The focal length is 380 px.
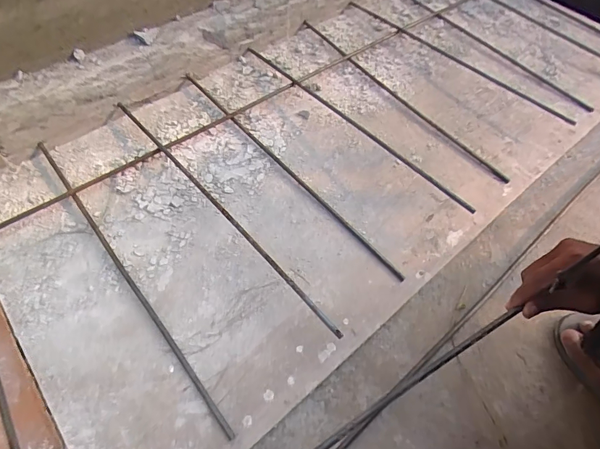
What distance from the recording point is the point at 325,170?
0.65 metres

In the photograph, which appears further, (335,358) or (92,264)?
(92,264)

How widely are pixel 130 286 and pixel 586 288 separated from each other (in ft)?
1.75

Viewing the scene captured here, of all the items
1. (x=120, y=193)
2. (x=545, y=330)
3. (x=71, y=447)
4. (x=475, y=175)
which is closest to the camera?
(x=71, y=447)

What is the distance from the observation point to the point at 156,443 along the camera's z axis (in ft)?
1.41

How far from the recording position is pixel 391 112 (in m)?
0.75

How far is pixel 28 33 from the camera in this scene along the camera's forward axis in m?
0.55

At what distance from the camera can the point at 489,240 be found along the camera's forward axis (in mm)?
605

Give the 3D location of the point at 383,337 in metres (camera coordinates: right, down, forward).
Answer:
(0.113, 0.152, 0.513)

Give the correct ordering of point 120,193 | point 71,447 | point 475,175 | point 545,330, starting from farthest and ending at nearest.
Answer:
1. point 475,175
2. point 120,193
3. point 545,330
4. point 71,447

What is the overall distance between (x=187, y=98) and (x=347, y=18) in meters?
0.49

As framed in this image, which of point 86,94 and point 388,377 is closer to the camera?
point 388,377

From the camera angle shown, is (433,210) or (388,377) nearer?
(388,377)

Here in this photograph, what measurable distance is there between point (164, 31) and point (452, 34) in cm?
69.3

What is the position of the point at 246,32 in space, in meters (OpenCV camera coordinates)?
(-0.106, -0.383, 0.760)

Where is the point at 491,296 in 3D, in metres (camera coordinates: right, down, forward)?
(0.273, 0.104, 0.545)

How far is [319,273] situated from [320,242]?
1.96 inches

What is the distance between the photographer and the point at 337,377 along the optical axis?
1.583ft

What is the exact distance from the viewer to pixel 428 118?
76.5 cm

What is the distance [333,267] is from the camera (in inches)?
21.82

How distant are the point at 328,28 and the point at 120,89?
1.638 feet

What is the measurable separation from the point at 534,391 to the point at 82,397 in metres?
0.55

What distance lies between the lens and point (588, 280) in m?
0.38
